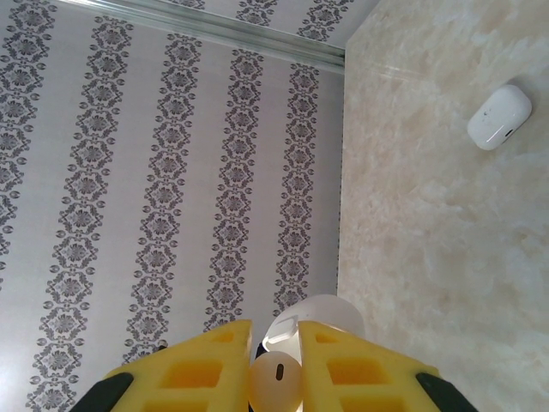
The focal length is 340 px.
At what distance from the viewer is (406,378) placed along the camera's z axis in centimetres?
6.2

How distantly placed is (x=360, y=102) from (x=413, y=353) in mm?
438

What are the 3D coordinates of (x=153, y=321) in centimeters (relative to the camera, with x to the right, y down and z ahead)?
(-22.0, 20.2, 60.8)

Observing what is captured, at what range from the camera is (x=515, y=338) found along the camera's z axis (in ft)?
0.990

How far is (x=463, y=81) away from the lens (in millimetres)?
395

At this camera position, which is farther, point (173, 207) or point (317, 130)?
point (317, 130)

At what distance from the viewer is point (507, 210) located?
0.324 meters

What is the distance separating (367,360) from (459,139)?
39.5 centimetres

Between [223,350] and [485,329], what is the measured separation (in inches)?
13.87

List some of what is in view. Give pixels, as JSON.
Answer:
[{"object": "open lid", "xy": [322, 316]}]

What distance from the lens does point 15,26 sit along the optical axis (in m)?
0.607

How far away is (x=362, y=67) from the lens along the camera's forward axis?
644mm

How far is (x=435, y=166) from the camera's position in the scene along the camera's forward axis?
427 millimetres

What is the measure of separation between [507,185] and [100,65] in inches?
27.24

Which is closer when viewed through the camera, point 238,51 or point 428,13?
point 428,13

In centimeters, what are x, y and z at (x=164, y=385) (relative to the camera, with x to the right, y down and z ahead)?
(-2.1, 3.3, 6.3)

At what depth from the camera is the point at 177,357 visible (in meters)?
0.070

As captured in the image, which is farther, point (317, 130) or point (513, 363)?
point (317, 130)
